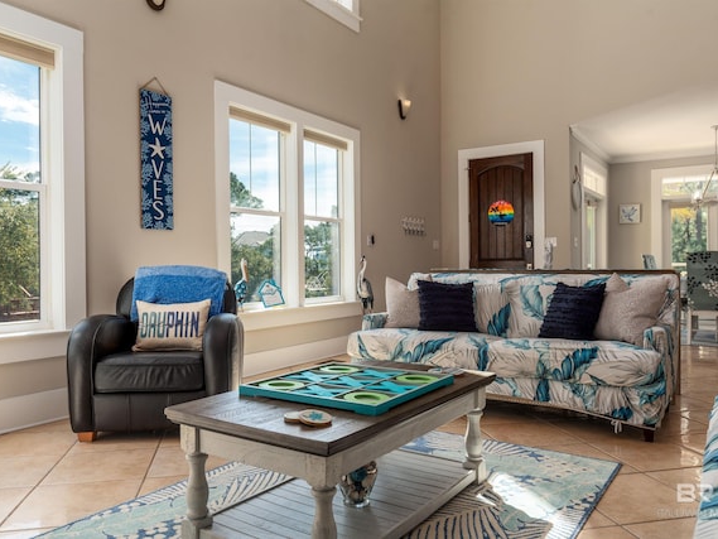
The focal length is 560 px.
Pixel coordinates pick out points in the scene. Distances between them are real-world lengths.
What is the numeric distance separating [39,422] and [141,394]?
2.81 feet

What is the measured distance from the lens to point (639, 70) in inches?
234

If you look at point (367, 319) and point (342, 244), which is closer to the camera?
point (367, 319)

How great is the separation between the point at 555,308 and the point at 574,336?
22 centimetres

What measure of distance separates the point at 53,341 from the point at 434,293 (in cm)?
236

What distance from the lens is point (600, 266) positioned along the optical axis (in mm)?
8614

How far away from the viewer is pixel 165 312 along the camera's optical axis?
10.2 ft

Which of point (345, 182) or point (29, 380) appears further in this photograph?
point (345, 182)

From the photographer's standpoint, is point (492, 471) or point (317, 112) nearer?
point (492, 471)

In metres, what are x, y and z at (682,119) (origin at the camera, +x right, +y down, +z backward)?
(3.81, -1.77, -6.67)

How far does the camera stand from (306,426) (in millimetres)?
1576

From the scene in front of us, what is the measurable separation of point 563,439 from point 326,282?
3.06 metres

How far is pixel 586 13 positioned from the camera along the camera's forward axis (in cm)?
620

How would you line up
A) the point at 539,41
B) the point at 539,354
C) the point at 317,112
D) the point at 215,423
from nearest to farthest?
1. the point at 215,423
2. the point at 539,354
3. the point at 317,112
4. the point at 539,41

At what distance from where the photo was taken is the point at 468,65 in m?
7.00

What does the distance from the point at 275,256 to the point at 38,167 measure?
2028 millimetres

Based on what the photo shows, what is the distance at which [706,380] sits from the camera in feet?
14.0

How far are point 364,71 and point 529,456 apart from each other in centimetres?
441

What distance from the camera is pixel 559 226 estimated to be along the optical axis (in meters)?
6.49

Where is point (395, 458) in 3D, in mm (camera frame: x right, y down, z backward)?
(152, 789, -2352)

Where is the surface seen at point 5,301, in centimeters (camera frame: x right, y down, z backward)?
(-199, 18, -317)

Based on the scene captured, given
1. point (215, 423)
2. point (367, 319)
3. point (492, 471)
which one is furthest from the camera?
point (367, 319)

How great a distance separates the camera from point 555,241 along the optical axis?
6469 mm
